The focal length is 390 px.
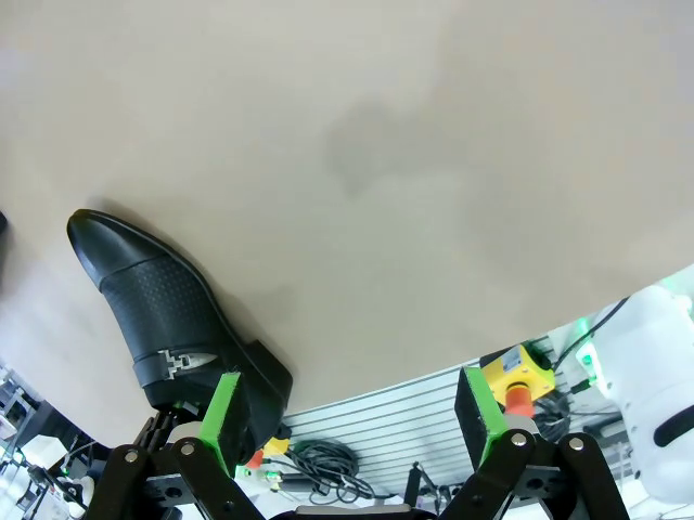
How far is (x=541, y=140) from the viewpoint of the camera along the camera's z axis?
0.711 ft

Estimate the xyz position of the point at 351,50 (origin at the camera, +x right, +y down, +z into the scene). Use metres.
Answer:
(0.004, -0.126, 0.206)

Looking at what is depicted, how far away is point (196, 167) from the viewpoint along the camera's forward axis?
26.8 centimetres

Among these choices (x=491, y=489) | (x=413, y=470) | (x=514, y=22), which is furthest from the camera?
(x=413, y=470)

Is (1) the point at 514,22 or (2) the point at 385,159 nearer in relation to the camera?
(1) the point at 514,22

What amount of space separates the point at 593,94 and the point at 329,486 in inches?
33.39

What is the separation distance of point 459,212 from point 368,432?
0.55 metres

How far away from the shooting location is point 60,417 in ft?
6.98

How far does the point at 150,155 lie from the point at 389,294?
0.706ft

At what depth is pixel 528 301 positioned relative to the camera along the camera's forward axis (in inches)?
11.42

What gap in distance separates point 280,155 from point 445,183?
0.11 metres

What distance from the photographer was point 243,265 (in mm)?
316

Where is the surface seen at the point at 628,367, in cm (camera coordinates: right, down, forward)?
(32.3, 11.4, 36.1)

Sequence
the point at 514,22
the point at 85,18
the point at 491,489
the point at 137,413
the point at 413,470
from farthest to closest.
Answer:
1. the point at 413,470
2. the point at 137,413
3. the point at 85,18
4. the point at 514,22
5. the point at 491,489

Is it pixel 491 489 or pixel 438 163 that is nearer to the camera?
pixel 491 489

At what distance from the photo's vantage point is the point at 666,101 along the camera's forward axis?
177 mm

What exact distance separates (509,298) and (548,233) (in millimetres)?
63

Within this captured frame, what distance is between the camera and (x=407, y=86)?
21.4cm

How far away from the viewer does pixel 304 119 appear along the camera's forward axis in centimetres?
23.7

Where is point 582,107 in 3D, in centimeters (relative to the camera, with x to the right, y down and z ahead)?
(14.5, -9.8, 19.8)

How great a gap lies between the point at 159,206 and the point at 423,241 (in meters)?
0.21

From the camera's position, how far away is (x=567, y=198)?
235 mm

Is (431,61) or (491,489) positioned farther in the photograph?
(431,61)
